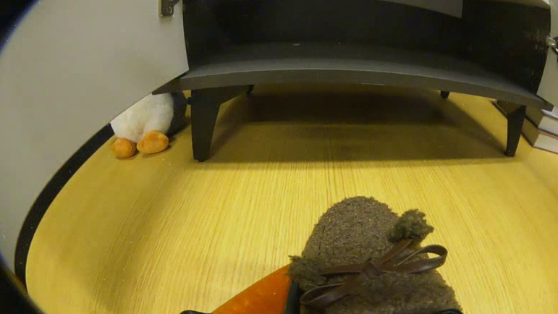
i need the depth for the point at <354, 137>
Round it.
12 inches

Depth reading at the point at <310, 11>? Round it.
15 inches

Let me know the depth of the point at <284, 192>. Round it.
9 inches

Estimate the distance from the camera to the point at <477, 177>. Round it.
8 inches

How far is the point at <148, 270> from where the picture was taken? Round it.
6 inches

How far away does the point at <436, 78> sit from the point where this was shot? Round it.
7 inches

distance camera the point at <278, 197>
Round it.
9 inches

